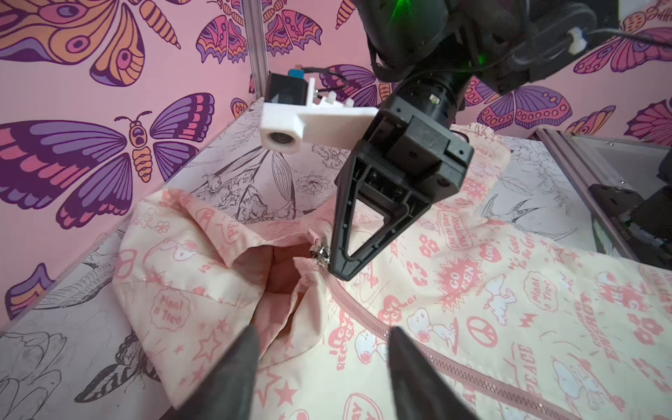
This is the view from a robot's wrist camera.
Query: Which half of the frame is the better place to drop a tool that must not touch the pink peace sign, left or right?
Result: Left.
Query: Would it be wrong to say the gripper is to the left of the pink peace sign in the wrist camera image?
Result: No.
